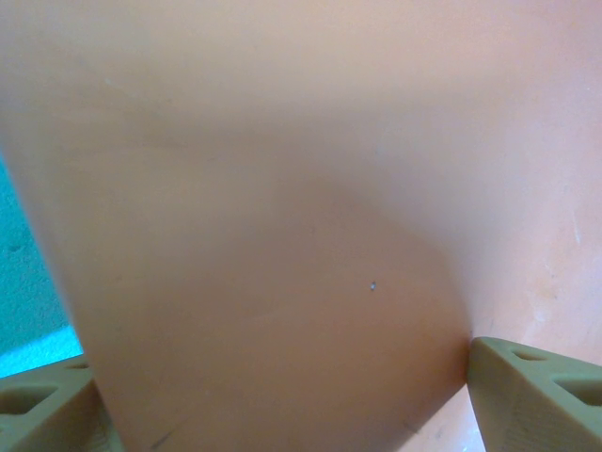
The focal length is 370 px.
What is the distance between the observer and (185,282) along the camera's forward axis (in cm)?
7.7

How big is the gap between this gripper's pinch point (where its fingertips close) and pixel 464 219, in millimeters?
55

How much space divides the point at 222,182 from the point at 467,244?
65mm

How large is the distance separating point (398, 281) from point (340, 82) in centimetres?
4.9

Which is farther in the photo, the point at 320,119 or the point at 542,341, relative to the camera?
the point at 542,341

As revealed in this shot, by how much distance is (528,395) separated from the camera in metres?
0.07

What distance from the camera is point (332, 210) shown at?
0.276 ft

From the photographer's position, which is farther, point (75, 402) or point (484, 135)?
point (484, 135)

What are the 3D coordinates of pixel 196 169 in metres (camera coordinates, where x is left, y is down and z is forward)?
(0.021, -0.011, 0.076)

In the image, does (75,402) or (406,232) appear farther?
(406,232)

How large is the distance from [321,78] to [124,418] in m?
0.09

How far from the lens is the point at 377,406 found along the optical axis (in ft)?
0.30

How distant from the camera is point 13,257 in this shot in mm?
96

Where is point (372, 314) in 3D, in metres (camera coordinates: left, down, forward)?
(-0.018, 0.022, 0.089)

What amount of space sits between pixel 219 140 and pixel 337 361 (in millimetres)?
58

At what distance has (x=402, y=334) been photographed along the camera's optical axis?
9.0 centimetres

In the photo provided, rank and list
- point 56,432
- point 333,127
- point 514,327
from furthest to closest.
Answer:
point 514,327
point 333,127
point 56,432

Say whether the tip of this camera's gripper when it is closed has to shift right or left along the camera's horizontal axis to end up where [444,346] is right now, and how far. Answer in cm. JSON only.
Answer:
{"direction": "right", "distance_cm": 3.7}

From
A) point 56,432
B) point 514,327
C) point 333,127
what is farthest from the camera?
point 514,327

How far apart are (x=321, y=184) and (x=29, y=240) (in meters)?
0.08

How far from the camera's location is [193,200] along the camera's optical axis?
0.251 ft

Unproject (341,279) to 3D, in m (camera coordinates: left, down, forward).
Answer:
(-0.010, 0.013, 0.086)

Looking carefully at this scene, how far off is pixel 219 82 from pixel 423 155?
5.2 centimetres

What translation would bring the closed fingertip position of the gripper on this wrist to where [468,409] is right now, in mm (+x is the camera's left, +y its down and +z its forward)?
(-46, 16, 5)

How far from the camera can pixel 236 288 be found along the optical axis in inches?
3.13

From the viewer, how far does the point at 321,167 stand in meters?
0.08
